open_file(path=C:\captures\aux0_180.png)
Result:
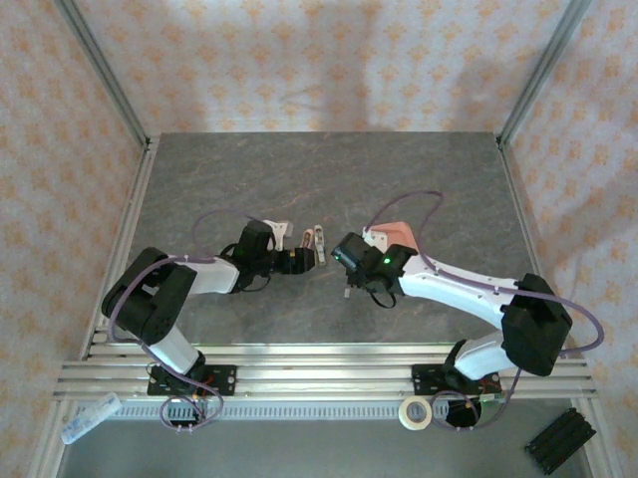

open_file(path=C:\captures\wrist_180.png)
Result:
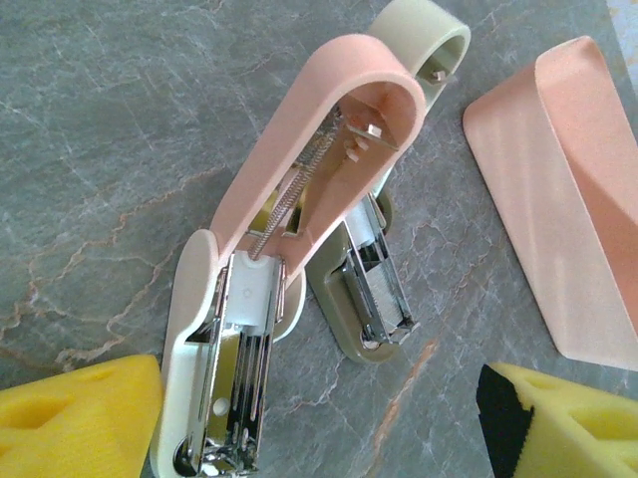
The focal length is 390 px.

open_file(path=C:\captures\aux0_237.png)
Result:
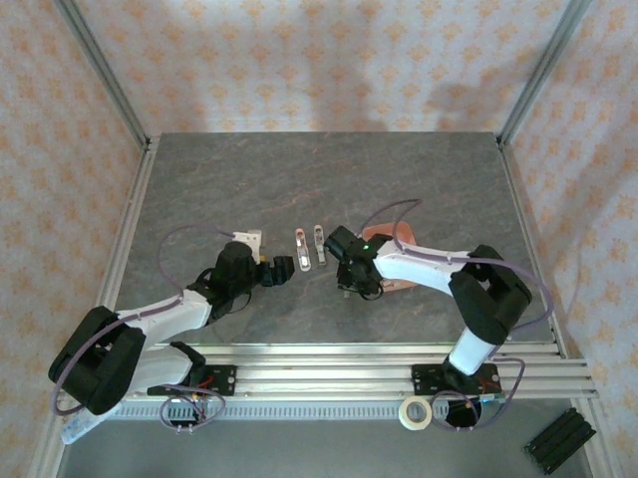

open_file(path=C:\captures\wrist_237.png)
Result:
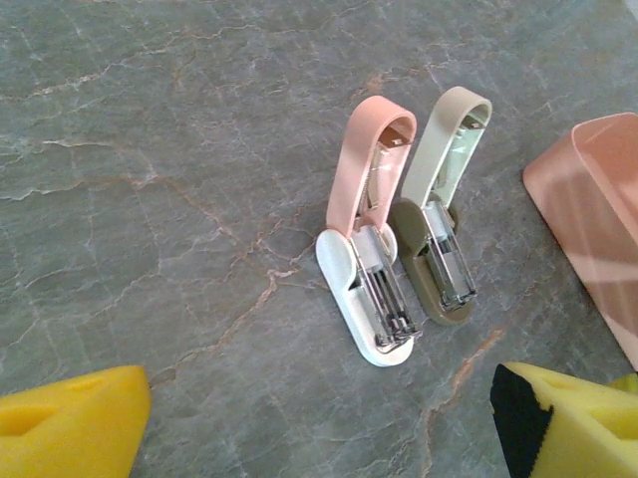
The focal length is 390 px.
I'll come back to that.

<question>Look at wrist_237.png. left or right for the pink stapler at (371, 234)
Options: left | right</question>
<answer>right</answer>
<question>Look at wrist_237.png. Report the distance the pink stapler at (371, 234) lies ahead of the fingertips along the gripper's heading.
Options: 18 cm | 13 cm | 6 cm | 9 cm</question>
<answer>9 cm</answer>
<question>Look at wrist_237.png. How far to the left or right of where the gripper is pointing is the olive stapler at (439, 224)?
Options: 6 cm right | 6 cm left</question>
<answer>6 cm right</answer>
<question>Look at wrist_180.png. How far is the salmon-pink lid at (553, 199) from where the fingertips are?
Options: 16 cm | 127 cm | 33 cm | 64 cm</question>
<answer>16 cm</answer>
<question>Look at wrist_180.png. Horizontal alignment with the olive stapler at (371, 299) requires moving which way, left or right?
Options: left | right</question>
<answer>right</answer>
